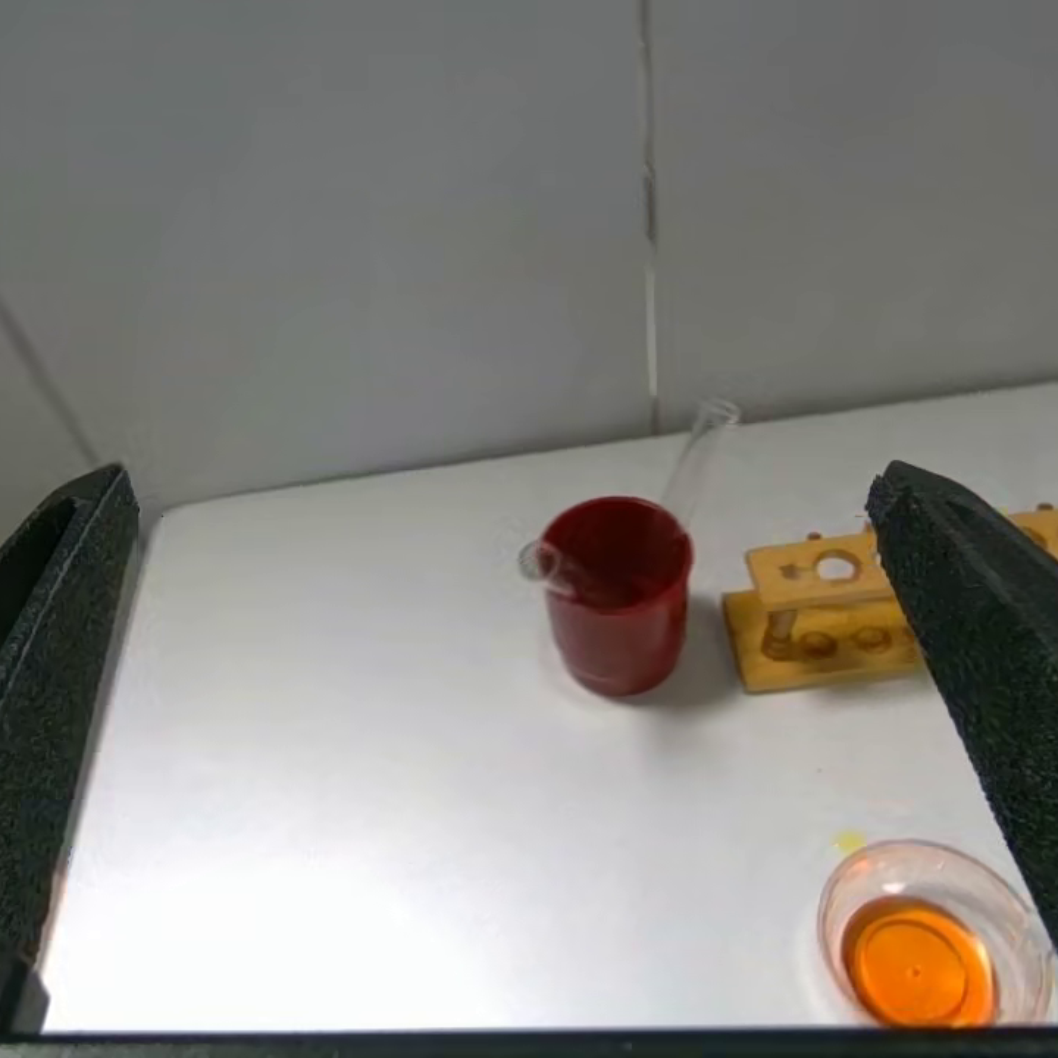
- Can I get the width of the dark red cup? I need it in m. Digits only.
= 0.073
